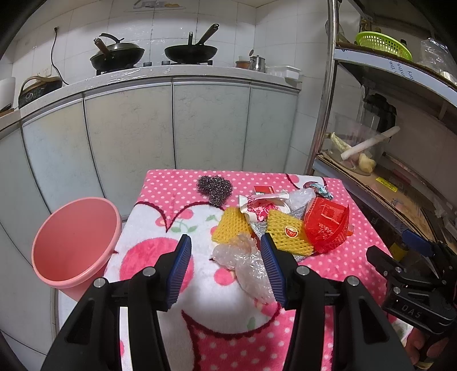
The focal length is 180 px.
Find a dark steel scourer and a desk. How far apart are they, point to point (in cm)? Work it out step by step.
Dark steel scourer: at (214, 187), depth ≈ 32.6 cm
Desk: at (160, 188), depth ≈ 35.8 cm
Difference across the image ≈ 11.9 cm
Depth difference = 35.8 - 32.6 = 3.2 cm
Distance = √(difference across the image² + depth difference²) = √(11.9² + 3.2²) = 12.3 cm
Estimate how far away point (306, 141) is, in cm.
99.8
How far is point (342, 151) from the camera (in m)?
0.505
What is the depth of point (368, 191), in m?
0.379
